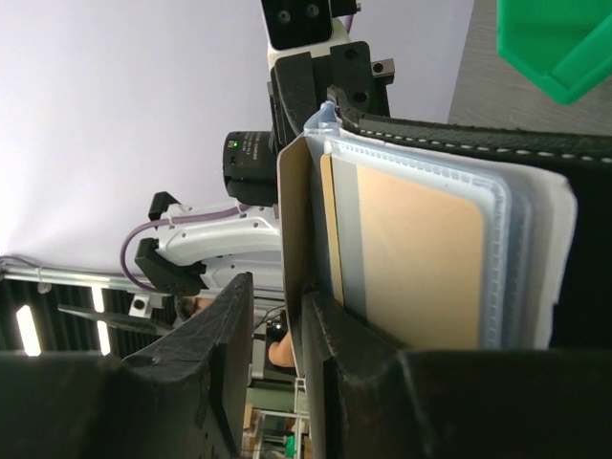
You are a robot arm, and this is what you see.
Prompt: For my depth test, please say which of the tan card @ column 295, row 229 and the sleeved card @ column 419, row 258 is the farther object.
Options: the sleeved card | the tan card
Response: the tan card

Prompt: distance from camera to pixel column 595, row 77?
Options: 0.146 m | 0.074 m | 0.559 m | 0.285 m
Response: 0.285 m

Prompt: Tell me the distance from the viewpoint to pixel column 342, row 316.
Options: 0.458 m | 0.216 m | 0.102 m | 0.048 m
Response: 0.102 m

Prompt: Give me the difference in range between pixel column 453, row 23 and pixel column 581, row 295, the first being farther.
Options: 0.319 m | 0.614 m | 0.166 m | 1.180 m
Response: 0.614 m

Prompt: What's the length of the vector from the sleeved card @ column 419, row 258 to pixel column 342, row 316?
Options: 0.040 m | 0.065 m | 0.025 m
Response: 0.025 m

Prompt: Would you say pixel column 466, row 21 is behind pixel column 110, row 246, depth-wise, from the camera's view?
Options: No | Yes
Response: No

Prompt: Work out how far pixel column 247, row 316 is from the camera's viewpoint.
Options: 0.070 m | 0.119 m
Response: 0.119 m

